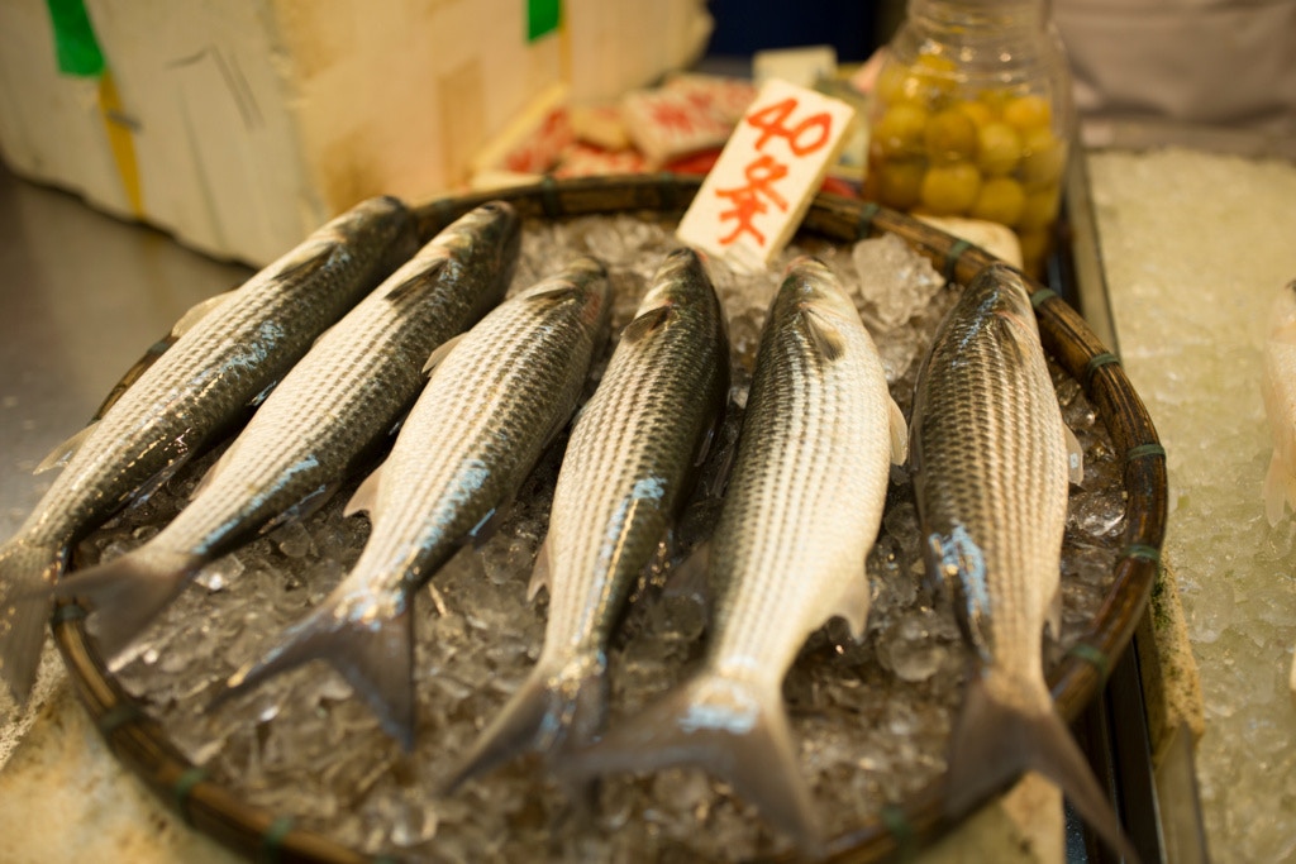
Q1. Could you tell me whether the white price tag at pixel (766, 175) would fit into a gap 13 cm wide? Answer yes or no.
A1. Yes.

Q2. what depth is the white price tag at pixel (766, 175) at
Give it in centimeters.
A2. 85.2 cm.

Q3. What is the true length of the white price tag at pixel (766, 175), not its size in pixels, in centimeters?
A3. 12.0 cm.

